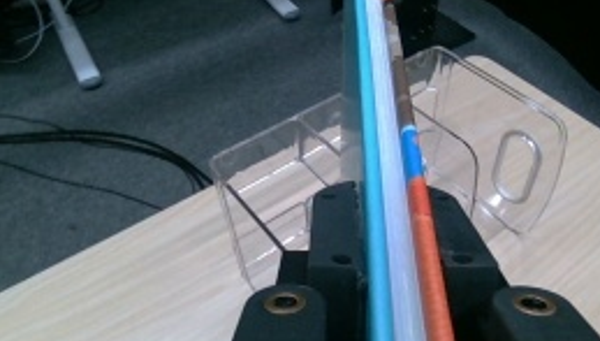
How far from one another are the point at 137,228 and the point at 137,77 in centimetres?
133.9

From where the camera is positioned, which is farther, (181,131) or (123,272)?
(181,131)

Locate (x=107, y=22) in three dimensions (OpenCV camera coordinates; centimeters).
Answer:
(-72.2, -55.9, 199.5)

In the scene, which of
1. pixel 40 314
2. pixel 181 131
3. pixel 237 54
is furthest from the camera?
pixel 237 54

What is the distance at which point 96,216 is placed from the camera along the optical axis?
1342 millimetres

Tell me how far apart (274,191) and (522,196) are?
246 millimetres

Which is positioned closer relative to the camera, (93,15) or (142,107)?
(142,107)

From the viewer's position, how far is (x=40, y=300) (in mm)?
460

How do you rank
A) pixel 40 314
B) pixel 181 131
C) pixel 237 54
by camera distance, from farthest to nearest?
pixel 237 54
pixel 181 131
pixel 40 314

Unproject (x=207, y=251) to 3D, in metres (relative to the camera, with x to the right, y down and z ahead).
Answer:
(-0.087, 0.078, 0.484)

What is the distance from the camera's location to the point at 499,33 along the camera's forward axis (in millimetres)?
1750

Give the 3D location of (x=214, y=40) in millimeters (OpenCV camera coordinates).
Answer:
(-304, -466, 1875)

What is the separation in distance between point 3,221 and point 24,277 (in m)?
0.20

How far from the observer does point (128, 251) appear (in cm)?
49.0

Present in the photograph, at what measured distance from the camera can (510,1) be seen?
149.1 centimetres

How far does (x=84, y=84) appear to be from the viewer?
1.69m

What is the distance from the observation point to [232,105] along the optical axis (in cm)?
162.0

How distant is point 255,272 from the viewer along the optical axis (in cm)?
46.4

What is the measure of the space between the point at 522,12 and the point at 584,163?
1095 millimetres

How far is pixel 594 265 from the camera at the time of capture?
1.468 ft

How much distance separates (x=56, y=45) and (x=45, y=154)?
0.58 metres

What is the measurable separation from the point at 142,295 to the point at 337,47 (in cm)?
149.2

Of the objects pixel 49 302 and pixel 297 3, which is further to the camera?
pixel 297 3
